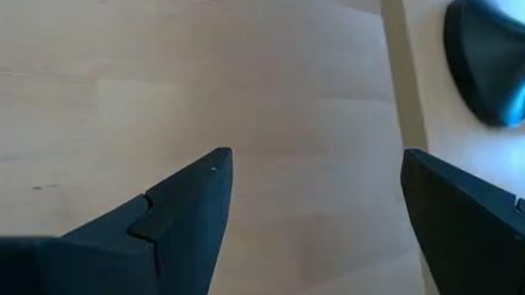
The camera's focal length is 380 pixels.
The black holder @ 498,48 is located 11.2 centimeters from the end effector's fingertips.
